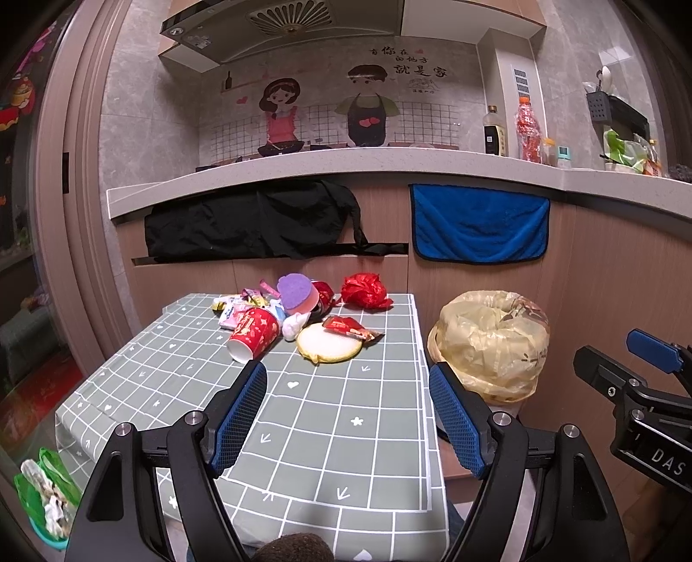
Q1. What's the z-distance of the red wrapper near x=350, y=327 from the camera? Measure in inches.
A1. 17.1 inches, roughly.

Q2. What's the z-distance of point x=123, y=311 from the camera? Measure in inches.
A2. 27.2 inches, roughly.

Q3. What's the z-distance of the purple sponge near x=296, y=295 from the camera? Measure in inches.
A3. 18.2 inches, roughly.

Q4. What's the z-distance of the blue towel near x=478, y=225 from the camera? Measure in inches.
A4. 20.6 inches, roughly.

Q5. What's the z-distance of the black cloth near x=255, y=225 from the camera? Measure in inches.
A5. 22.6 inches, roughly.

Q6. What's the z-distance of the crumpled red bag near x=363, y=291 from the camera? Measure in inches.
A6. 20.2 inches, roughly.

